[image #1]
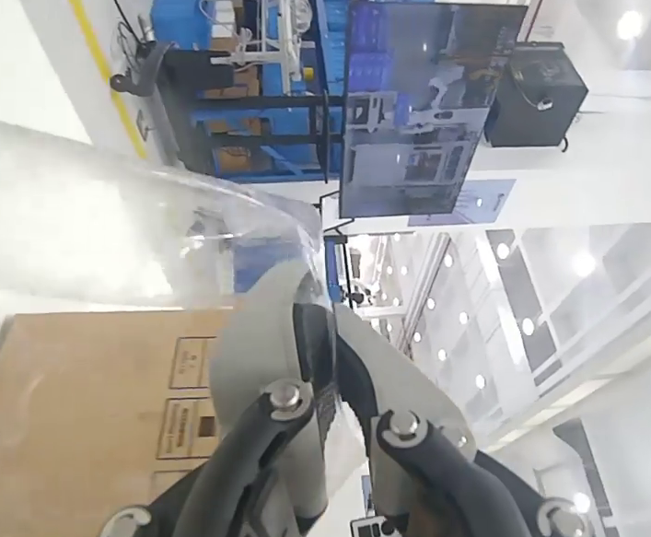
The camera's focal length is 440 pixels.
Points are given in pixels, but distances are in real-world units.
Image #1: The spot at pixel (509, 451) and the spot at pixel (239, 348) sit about 7.0 m from each other.
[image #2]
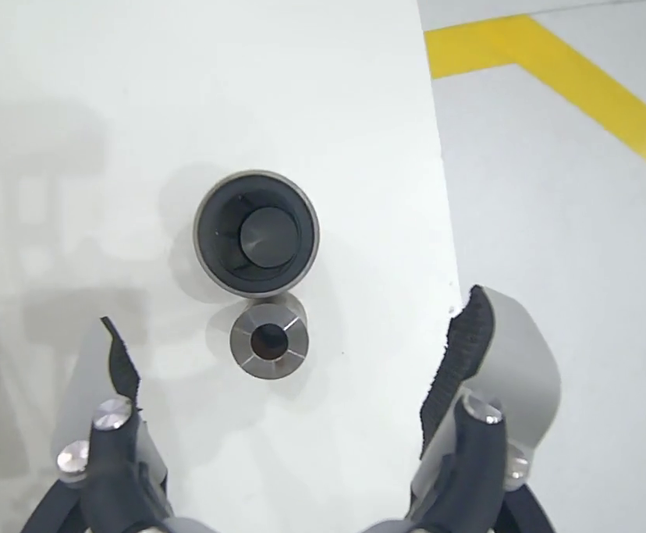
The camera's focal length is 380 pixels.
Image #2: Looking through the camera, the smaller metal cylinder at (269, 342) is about 0.2 m away.
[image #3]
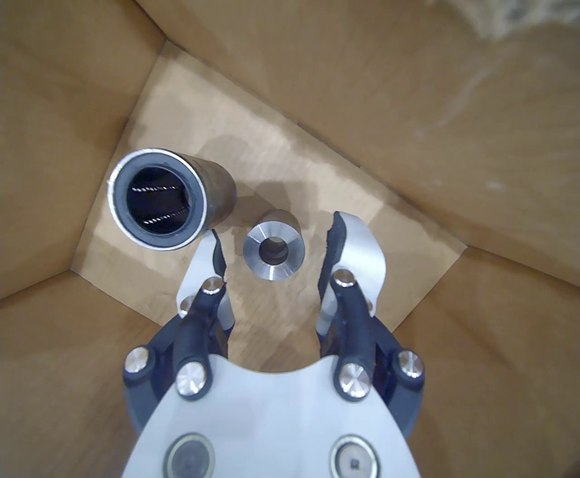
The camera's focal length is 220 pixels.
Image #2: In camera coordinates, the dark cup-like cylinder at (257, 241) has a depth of 0.2 m.
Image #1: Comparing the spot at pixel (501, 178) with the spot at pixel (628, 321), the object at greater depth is the spot at pixel (628, 321).
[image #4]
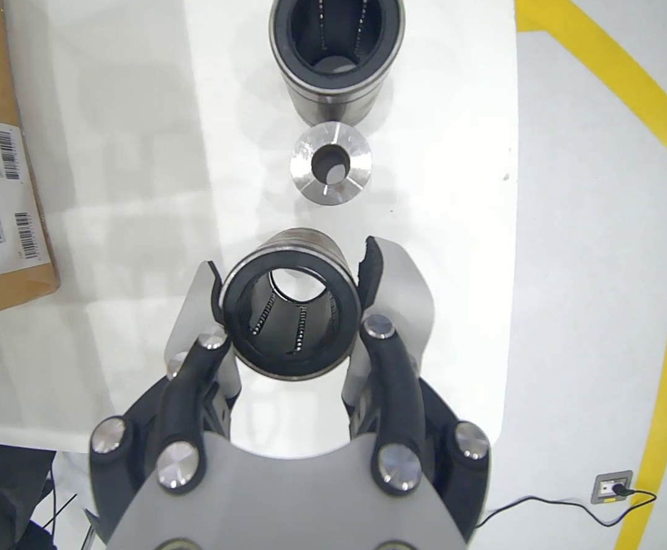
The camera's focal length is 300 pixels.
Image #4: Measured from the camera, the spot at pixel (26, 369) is 0.2 m away.
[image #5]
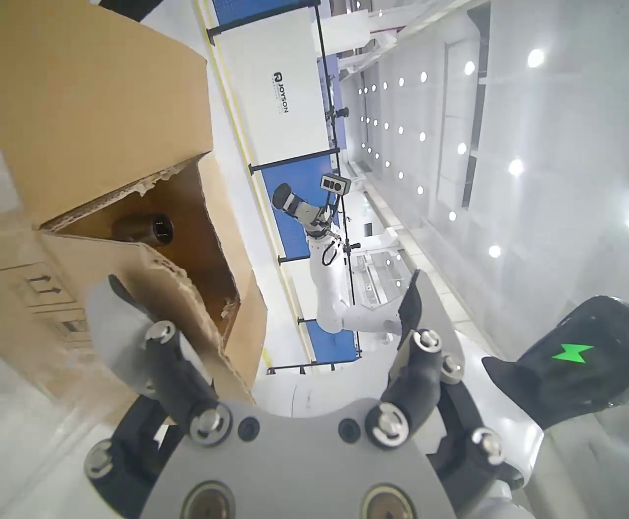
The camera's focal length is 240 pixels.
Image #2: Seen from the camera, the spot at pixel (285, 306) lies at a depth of 0.2 m.
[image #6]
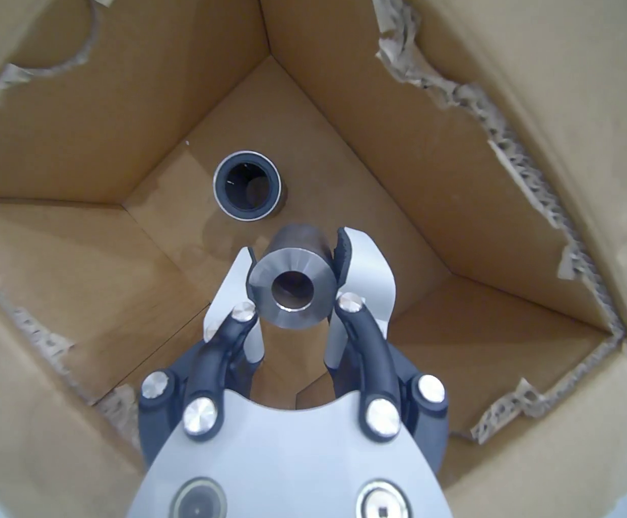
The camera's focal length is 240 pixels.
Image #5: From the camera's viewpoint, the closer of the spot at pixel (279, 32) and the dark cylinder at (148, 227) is the dark cylinder at (148, 227).
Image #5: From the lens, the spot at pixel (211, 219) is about 0.3 m away.
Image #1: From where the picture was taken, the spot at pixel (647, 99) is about 3.9 m away.
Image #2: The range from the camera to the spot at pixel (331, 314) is 0.2 m.
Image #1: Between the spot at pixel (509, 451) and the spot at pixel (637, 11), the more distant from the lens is the spot at pixel (509, 451).
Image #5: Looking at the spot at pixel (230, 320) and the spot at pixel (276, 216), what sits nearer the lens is the spot at pixel (230, 320).
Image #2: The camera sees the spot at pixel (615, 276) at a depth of 0.8 m.
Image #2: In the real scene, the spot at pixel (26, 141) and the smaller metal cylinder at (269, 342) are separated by 0.2 m, point to point.
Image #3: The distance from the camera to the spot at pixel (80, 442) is 0.1 m.
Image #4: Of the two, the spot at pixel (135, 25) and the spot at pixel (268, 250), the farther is the spot at pixel (135, 25).
